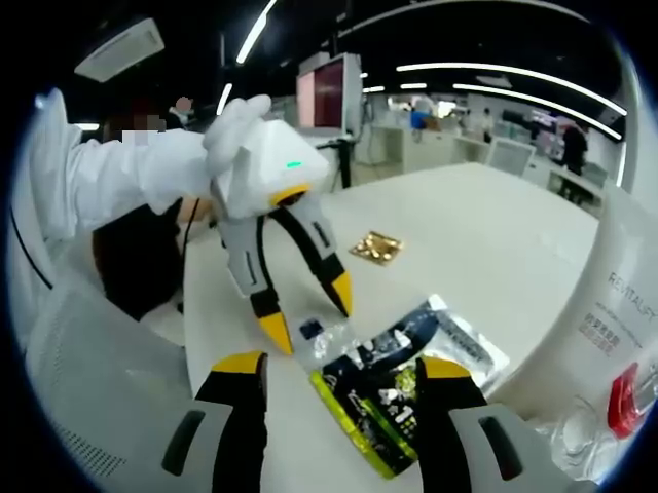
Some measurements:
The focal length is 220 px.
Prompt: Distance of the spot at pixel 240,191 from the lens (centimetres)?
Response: That's 11.9 cm.

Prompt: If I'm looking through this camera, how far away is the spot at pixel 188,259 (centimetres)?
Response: About 35.3 cm from the camera.

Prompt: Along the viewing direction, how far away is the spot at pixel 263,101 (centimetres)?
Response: Estimated at 10.2 cm.

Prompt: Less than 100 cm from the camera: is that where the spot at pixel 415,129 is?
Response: no

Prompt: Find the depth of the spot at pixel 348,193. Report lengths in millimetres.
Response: Depth: 528 mm.

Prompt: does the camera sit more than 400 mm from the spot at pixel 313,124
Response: yes

